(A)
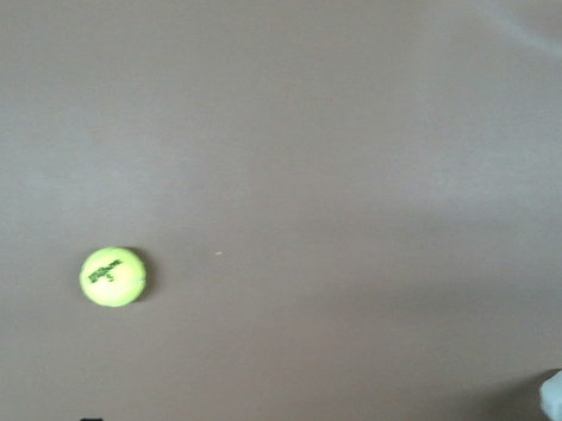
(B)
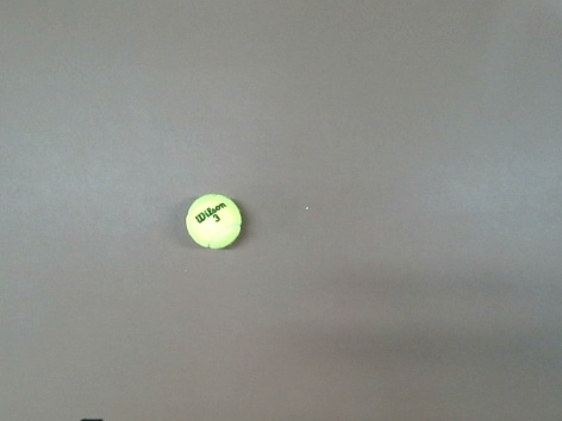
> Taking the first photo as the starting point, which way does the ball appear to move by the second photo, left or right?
right
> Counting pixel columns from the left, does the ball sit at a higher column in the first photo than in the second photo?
no
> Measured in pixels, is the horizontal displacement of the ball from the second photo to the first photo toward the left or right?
left
